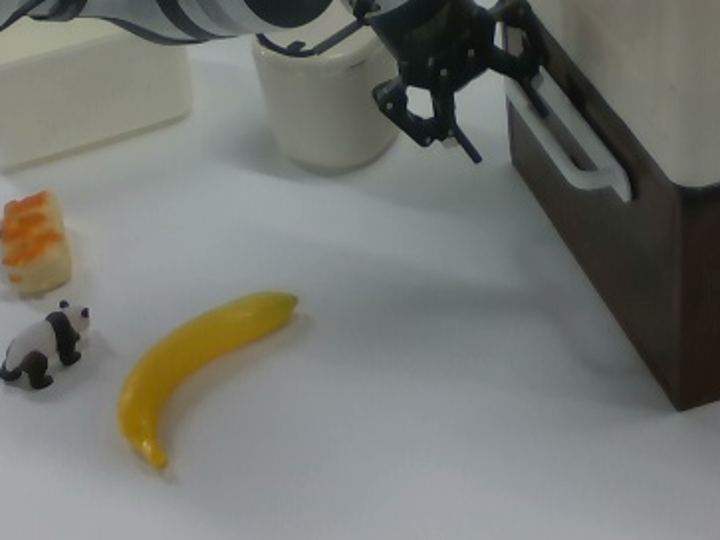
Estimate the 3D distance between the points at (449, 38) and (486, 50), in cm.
5.0
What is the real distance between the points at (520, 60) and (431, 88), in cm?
7.8
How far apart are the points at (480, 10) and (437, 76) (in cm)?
5.9
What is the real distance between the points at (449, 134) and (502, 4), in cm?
11.0
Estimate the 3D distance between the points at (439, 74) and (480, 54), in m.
0.035
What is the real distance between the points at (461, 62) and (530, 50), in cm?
5.6
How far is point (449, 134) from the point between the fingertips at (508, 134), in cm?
5.9
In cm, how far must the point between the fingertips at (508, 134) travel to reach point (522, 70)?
6.5
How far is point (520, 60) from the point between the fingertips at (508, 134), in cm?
6.6
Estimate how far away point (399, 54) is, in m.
0.893
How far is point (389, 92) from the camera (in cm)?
92.5
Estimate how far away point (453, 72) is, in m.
0.922
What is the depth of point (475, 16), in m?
0.907
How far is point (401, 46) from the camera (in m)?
0.883
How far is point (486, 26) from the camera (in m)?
0.911
